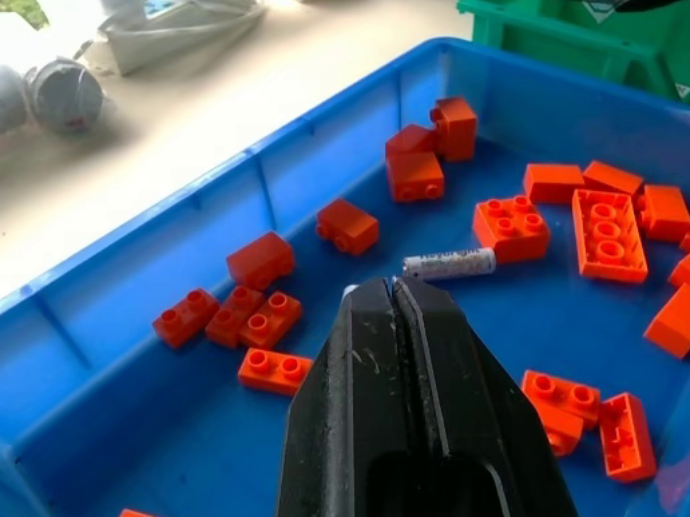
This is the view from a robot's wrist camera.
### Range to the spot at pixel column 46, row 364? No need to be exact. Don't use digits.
twenty-one centimetres

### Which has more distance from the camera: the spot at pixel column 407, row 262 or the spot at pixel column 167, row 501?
the spot at pixel column 407, row 262

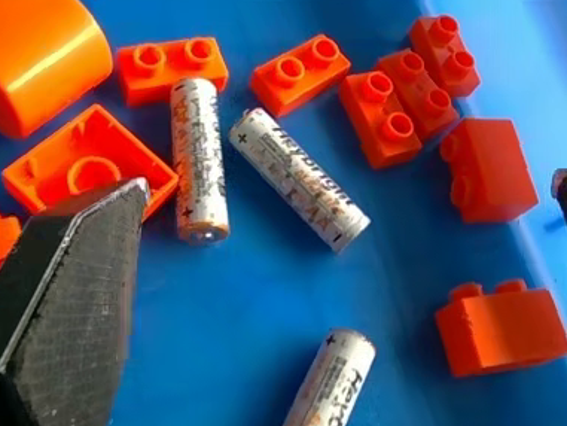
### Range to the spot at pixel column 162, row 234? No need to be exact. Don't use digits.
sixteen centimetres

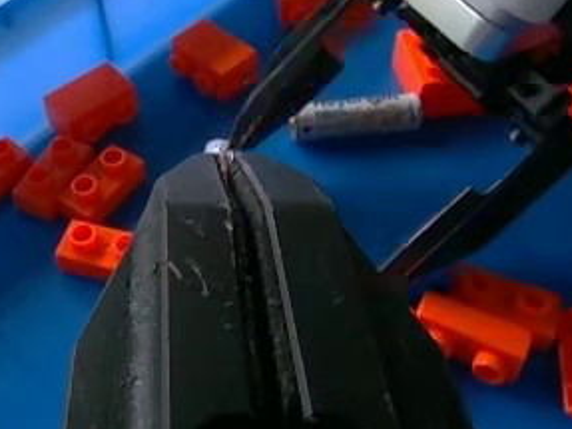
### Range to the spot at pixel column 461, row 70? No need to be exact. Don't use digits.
twenty-one centimetres

